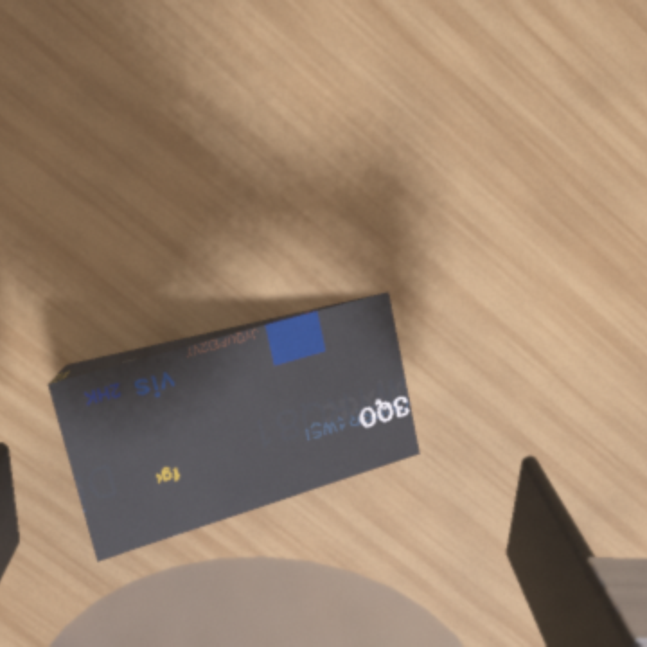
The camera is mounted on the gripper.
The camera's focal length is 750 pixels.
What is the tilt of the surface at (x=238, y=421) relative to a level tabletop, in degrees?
14
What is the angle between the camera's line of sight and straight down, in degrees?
12
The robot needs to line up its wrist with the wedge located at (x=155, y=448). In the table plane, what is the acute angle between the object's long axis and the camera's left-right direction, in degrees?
12
